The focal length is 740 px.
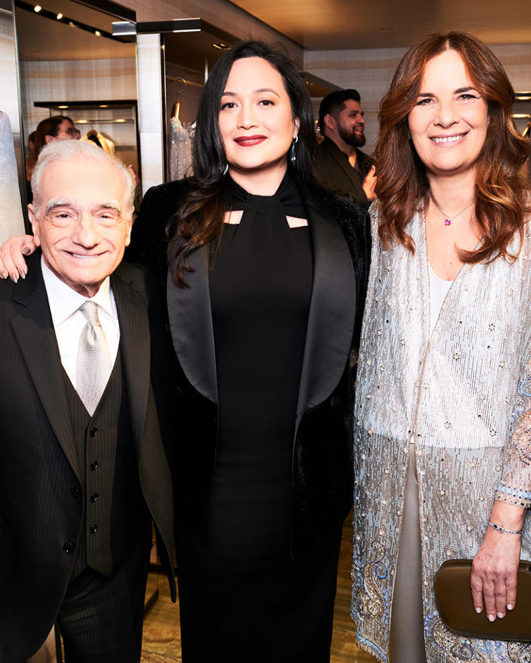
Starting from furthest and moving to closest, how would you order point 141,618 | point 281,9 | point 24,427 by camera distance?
point 281,9 → point 141,618 → point 24,427

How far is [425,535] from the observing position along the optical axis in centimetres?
182

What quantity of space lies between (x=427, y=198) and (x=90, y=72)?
156 centimetres

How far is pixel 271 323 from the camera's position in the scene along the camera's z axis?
1.87m

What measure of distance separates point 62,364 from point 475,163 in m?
1.05

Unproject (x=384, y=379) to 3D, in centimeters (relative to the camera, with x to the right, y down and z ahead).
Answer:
(30, 12, 185)

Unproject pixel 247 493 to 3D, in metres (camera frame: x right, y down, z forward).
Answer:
(-0.05, 0.42, 1.92)

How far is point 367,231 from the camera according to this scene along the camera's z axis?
2.01 m

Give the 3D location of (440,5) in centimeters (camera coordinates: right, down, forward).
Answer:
(166, -308, 714)

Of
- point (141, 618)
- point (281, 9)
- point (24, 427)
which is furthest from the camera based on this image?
point (281, 9)

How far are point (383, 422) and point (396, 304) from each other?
295mm

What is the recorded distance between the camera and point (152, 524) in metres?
1.92

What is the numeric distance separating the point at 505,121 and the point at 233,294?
2.47 feet

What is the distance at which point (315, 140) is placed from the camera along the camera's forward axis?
202cm

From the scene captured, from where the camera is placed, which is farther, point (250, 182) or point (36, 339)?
point (250, 182)

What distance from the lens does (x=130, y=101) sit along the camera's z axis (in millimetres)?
3142

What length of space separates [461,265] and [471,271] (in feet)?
0.14

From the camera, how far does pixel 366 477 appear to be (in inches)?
76.1

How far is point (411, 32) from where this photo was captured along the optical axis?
8748mm

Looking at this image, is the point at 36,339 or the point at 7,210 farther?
the point at 7,210

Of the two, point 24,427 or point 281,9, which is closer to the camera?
point 24,427

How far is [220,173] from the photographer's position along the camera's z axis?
1.96 m

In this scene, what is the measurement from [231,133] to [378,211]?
1.44 feet
